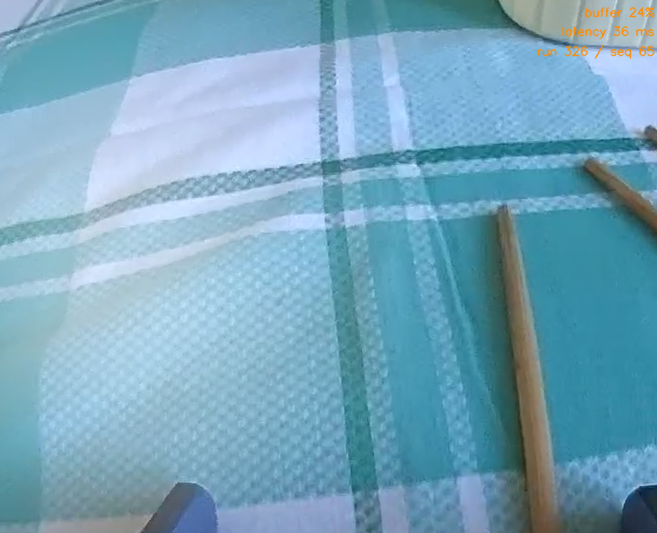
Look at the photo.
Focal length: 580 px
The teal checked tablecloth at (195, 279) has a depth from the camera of 0.15 meters.
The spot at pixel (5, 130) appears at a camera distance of 0.21 meters.
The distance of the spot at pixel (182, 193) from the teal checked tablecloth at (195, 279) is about 0.03 meters.
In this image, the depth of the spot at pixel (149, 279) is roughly 0.15 meters.
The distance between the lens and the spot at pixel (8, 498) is 0.12 meters.
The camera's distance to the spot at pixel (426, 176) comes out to 0.16 meters.
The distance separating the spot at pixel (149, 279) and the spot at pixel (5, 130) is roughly 0.12 meters.
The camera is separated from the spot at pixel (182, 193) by 0.17 meters.
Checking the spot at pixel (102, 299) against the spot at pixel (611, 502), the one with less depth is the spot at pixel (611, 502).
